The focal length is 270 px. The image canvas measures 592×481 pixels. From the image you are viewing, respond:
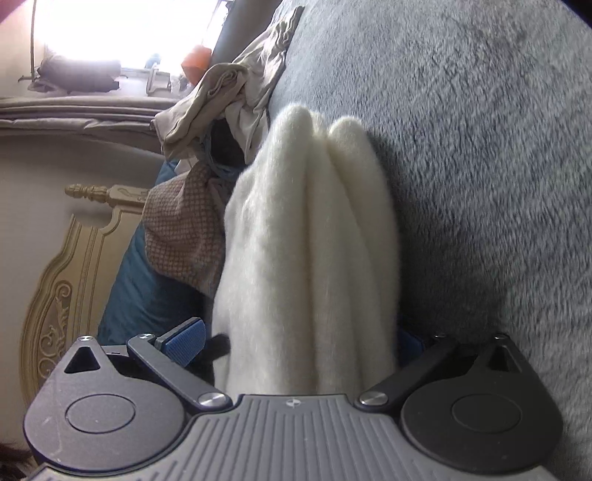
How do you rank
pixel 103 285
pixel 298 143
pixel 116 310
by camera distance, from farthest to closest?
pixel 103 285 > pixel 116 310 > pixel 298 143

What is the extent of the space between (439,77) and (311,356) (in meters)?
0.153

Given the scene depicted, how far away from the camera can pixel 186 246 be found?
0.571 metres

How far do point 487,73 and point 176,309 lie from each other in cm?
70.2

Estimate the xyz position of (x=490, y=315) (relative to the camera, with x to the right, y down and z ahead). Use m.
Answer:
(0.077, 0.025, 0.085)

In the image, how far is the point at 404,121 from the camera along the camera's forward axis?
0.135 m

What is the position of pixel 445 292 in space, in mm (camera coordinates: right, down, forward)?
(66, 18, 106)

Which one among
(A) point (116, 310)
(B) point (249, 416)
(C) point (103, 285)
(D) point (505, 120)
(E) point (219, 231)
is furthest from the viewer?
(C) point (103, 285)

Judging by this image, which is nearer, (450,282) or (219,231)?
(450,282)

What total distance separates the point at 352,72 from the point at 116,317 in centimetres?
82.5

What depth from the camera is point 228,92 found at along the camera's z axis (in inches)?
17.32

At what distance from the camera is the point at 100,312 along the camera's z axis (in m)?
0.996

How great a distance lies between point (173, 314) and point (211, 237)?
0.250 m

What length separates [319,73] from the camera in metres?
0.240

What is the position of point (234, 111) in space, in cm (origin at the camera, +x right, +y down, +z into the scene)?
(-10.8, -25.5, 44.2)

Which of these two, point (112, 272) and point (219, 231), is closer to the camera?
point (219, 231)

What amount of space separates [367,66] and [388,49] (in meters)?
0.025

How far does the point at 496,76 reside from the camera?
78 millimetres

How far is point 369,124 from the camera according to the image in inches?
6.50

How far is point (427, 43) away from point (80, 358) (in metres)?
0.223

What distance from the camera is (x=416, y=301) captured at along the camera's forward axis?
12.2cm

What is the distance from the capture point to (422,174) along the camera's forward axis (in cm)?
12.3

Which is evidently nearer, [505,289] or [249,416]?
[249,416]
